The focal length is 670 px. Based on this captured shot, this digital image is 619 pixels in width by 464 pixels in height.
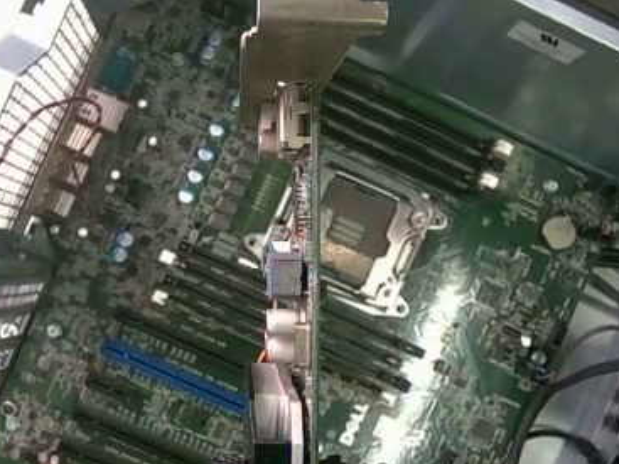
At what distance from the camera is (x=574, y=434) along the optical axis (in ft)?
1.353

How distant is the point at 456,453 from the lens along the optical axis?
38.7 cm

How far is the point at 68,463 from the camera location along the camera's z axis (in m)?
0.358

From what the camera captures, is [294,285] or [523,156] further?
[523,156]

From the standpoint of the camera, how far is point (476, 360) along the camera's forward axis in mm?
392

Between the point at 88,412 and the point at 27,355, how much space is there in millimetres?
48

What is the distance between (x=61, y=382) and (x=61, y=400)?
0.42 inches

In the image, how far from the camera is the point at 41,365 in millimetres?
363

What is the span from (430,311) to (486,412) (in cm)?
6.8

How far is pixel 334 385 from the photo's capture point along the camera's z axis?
381mm

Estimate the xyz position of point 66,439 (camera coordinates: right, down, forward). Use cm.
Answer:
(-13.8, 11.8, 36.0)

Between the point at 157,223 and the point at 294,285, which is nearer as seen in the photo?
the point at 294,285

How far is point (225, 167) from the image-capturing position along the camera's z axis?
0.380 metres

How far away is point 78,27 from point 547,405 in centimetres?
33.6

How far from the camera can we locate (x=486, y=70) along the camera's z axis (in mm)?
339

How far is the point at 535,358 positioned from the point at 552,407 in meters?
0.038

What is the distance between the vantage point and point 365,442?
38.1 centimetres

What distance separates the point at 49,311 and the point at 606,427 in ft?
1.124

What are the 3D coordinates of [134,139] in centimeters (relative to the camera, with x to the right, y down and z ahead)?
(-10.0, -5.3, 37.5)

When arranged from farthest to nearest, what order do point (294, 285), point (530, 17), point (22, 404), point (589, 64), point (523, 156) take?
point (523, 156)
point (22, 404)
point (589, 64)
point (530, 17)
point (294, 285)

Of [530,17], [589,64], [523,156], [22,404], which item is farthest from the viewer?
[523,156]

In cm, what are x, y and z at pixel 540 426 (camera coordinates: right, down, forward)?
(13.9, 11.7, 40.6)
